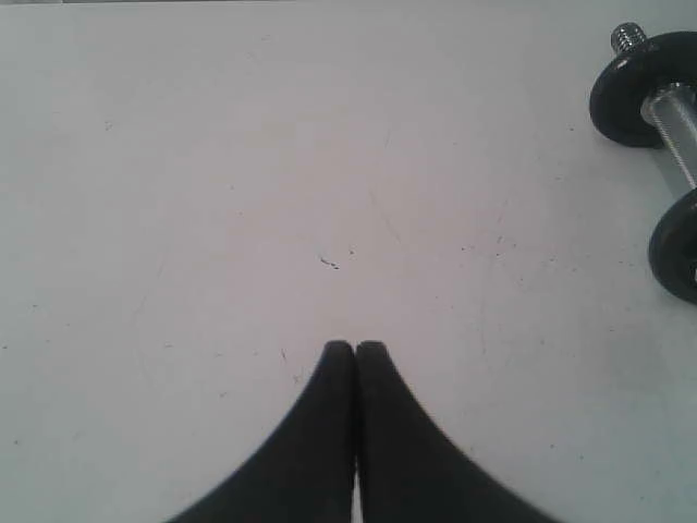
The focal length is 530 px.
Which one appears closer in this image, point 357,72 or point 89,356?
point 89,356

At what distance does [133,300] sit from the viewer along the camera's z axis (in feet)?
0.95

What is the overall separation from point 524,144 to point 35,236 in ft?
1.12

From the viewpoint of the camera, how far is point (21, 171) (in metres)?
0.39

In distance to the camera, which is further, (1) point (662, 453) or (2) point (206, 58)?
(2) point (206, 58)

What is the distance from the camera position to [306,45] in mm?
544

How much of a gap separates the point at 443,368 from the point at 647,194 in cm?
20.5

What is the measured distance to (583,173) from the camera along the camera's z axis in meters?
0.38

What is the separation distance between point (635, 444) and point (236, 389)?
17.3cm

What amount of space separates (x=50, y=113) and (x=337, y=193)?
27.1 centimetres

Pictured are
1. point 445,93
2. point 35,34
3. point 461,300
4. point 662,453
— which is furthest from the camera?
point 35,34

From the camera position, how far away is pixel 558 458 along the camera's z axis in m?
0.22

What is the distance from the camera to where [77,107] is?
1.524 feet

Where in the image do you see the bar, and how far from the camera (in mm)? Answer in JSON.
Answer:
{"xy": [670, 116], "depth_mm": 347}

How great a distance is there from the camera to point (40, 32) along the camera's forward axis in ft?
1.97

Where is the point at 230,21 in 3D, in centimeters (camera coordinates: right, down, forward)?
(-13.0, -24.1, 60.2)

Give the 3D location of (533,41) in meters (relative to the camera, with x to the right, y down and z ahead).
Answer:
(0.186, -0.195, 0.541)

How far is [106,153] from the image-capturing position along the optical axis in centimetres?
40.6
